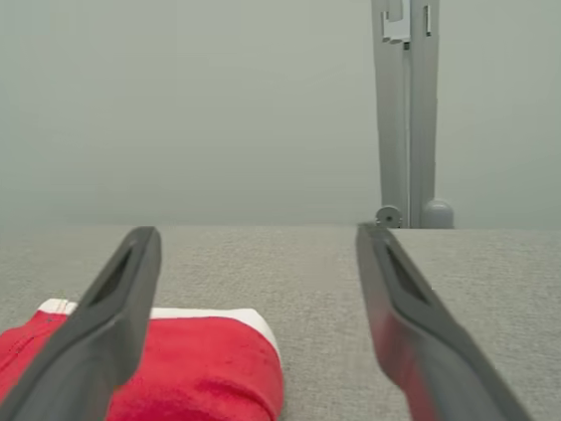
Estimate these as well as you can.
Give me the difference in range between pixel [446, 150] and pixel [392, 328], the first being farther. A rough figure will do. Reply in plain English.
Around 590 mm, I think.
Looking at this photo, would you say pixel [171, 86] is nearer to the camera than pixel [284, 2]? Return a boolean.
false
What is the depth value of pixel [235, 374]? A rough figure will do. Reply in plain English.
About 230 mm.
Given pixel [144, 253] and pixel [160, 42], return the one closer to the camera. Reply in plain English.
That's pixel [144, 253].
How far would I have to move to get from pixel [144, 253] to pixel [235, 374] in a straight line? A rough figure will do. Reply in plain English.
I'd say 148 mm.
